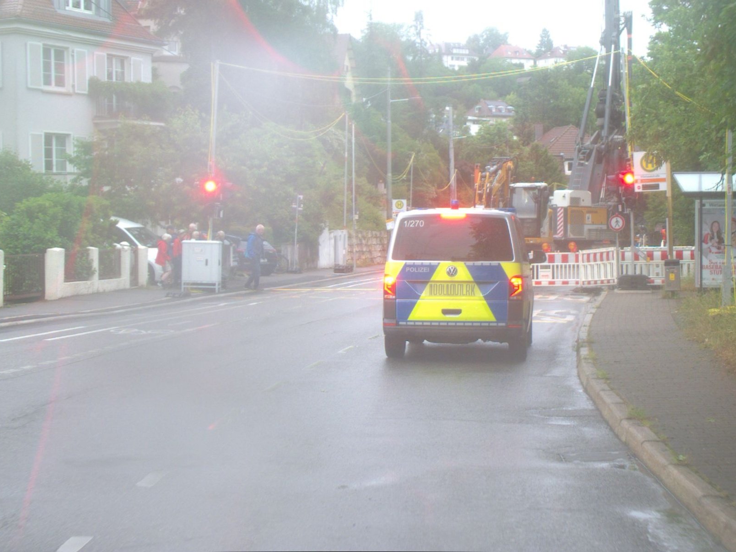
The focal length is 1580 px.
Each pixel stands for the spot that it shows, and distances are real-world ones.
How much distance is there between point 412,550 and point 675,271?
34.0 meters

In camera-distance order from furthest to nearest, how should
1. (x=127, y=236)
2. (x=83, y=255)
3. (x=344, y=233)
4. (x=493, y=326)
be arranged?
(x=344, y=233) → (x=127, y=236) → (x=83, y=255) → (x=493, y=326)

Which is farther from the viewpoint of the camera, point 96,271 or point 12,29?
point 12,29

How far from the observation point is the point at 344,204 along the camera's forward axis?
73.6m

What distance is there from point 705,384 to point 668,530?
6912 millimetres

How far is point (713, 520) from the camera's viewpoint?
8.45 meters

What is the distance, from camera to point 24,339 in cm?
2258

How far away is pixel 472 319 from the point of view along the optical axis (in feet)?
64.4

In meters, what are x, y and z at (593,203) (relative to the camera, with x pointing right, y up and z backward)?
(9.98, 3.19, -69.97)

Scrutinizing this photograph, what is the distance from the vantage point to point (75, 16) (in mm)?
55041

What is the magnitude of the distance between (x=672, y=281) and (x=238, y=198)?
11.5m

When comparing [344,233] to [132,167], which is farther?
[344,233]

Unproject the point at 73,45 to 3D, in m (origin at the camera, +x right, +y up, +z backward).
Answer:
(-10.33, 8.03, -55.14)

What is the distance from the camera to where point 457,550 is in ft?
25.5

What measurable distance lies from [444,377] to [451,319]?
2.05m

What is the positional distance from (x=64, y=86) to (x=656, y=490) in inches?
1864

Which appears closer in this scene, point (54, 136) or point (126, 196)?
point (126, 196)

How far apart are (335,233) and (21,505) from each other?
182ft

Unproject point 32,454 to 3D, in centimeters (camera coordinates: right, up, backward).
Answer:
(-236, -125, -1106)

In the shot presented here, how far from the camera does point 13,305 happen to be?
3196 centimetres

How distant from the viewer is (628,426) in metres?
12.6

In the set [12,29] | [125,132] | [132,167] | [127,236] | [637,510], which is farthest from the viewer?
[125,132]

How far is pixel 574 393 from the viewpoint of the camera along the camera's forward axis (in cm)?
1609
